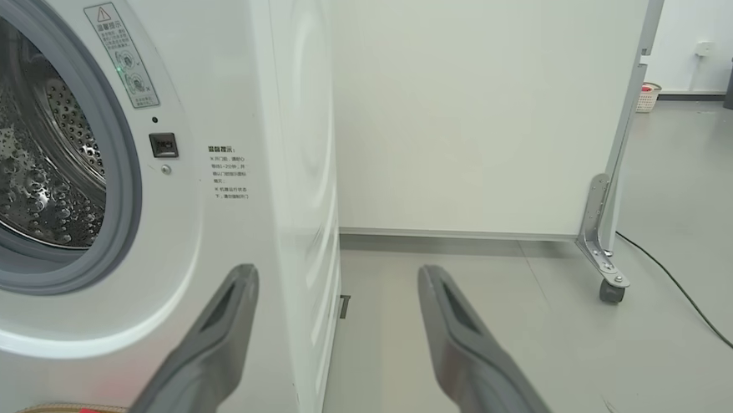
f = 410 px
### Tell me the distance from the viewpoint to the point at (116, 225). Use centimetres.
Roughly 35.7 centimetres.

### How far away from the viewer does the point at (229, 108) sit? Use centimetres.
Roughly 30.6 centimetres.

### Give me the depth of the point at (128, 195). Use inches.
Roughly 13.7 inches.

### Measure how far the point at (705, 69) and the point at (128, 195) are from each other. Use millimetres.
Roughly 3652 millimetres.

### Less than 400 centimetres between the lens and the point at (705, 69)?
Yes.

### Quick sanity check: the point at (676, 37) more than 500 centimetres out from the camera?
No.

